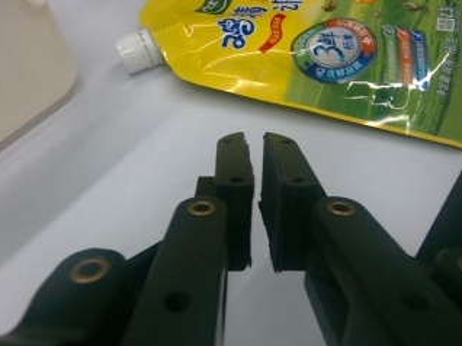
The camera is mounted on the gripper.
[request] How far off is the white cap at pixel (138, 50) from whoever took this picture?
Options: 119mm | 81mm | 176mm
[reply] 176mm
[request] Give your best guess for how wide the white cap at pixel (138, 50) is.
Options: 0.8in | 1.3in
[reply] 0.8in
